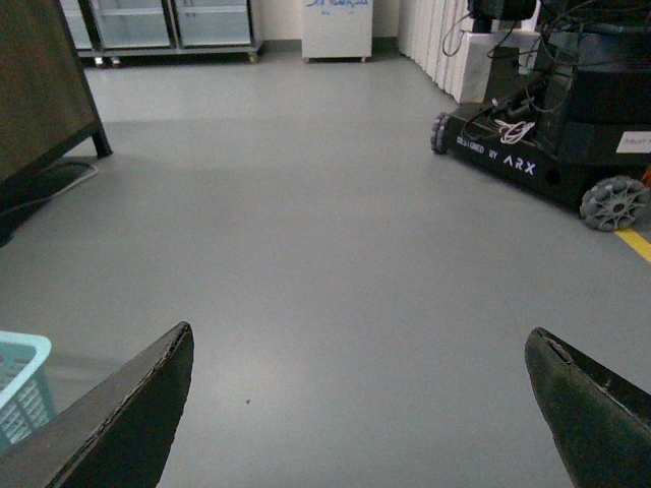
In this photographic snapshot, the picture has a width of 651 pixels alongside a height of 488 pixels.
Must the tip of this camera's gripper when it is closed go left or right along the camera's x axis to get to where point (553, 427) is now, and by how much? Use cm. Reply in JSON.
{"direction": "right", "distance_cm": 4.3}

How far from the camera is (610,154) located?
979 mm

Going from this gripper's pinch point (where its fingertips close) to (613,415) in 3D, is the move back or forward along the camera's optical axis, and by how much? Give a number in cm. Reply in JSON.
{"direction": "back", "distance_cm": 2.7}

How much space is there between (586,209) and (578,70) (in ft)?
1.18

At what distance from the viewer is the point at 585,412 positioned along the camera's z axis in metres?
0.08

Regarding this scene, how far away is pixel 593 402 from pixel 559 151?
3.671 feet

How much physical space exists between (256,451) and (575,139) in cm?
99.8

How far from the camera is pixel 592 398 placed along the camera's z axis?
0.255 feet

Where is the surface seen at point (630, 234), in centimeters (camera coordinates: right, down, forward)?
(81.4, -3.9, 107.3)

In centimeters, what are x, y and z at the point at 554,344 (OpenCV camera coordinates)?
(5.1, 2.1, 9.0)

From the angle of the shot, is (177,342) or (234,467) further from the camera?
(234,467)

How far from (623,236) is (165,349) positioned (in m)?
1.28

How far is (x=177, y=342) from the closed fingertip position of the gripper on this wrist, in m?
0.04

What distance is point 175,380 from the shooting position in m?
0.09

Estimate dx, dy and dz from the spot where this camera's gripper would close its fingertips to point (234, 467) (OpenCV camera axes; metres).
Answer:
(-0.141, 0.296, 0.486)

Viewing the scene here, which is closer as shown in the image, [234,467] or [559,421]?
[559,421]

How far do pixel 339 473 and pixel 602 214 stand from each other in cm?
94.7

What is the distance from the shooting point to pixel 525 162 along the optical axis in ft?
3.95

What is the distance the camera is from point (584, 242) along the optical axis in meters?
1.04

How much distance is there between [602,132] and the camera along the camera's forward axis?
3.138ft

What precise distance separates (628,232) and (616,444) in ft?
4.17

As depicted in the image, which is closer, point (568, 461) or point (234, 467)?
point (568, 461)

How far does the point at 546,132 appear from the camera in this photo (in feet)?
3.64

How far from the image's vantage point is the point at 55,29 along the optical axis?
50.29 inches

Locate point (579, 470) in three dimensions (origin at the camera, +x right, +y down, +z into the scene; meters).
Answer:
(0.052, 0.045, 0.082)
